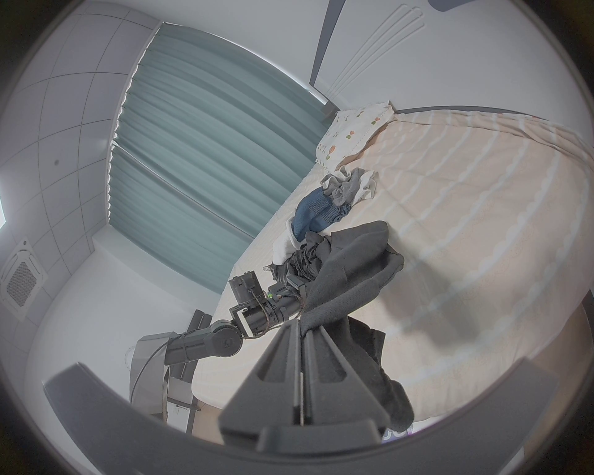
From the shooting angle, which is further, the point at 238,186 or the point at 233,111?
the point at 238,186

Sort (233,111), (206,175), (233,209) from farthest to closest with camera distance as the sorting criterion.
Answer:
(233,209)
(206,175)
(233,111)

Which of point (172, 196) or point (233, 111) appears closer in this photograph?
point (233, 111)

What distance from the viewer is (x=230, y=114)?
1257mm

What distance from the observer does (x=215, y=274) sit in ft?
8.22

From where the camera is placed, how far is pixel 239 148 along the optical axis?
1.46 m

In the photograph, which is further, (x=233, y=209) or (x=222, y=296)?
(x=233, y=209)

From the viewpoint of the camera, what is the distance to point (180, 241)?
210.3 centimetres

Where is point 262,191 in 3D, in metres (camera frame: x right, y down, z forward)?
(-0.383, -0.519, 1.737)

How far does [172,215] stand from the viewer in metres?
1.86

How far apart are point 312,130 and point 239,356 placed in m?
1.79

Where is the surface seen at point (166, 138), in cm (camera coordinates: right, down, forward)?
(-146.4, -111.9, 130.3)

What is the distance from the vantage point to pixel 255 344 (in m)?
0.49

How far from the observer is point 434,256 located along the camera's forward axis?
20.2cm

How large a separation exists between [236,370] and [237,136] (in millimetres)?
1813

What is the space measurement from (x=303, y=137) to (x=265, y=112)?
0.45 m

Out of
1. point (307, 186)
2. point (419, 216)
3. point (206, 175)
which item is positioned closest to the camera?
point (419, 216)

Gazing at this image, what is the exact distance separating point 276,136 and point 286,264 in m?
1.40

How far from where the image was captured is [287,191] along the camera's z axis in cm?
174.5

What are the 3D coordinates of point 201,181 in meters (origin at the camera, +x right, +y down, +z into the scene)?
(-1.108, -0.649, 1.633)

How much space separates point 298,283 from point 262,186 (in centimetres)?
148.3

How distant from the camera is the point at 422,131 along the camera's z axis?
1.148ft

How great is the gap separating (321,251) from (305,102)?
1.54 metres
